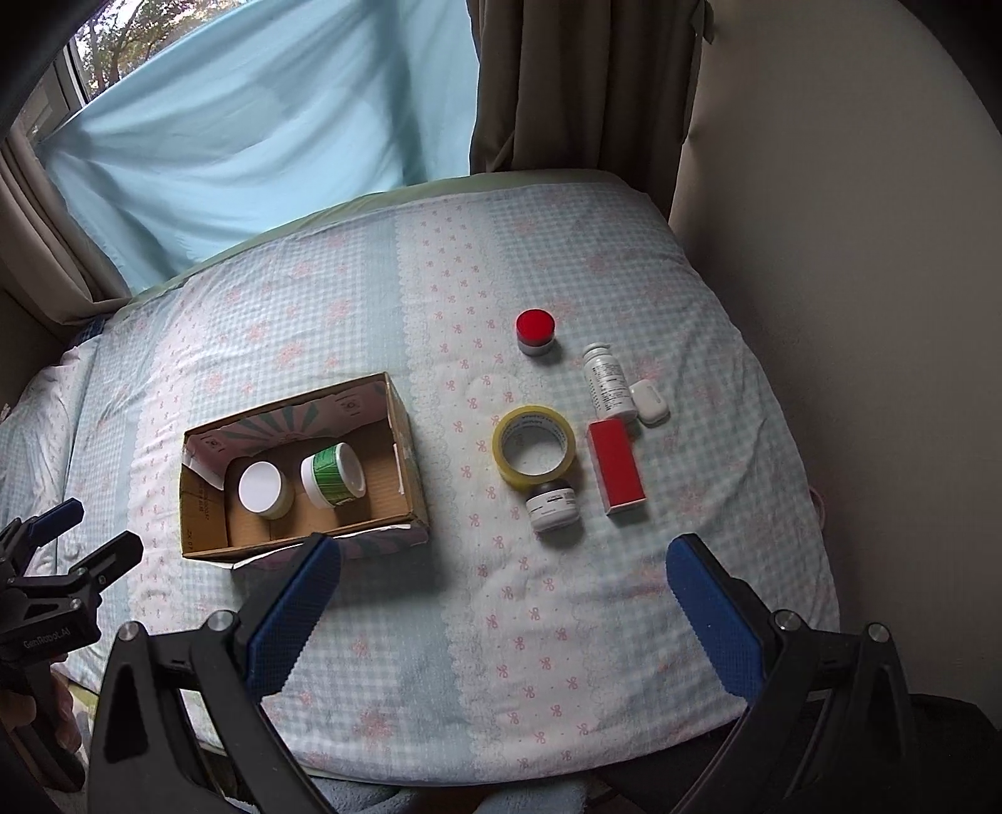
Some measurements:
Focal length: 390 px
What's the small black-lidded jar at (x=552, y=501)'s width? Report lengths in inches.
2.1 in

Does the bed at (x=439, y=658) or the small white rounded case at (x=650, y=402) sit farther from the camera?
the small white rounded case

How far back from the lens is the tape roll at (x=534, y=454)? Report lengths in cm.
47.6 cm

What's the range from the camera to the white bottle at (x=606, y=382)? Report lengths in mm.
458 mm

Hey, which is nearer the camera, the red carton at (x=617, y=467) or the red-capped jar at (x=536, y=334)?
the red carton

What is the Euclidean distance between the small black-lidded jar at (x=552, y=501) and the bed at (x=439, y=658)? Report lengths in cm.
22.2 cm

